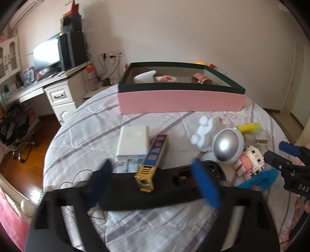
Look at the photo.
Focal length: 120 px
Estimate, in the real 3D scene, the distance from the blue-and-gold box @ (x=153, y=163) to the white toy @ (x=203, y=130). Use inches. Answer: 2.9 in.
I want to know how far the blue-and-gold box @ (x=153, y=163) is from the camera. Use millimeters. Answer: 116 mm.
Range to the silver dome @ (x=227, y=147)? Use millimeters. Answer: 115 mm.
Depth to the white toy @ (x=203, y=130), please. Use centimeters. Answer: 14.0 cm.
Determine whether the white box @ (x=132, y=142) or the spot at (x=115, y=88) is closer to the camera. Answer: The white box @ (x=132, y=142).
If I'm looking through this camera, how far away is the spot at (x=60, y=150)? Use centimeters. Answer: 14.9 cm.
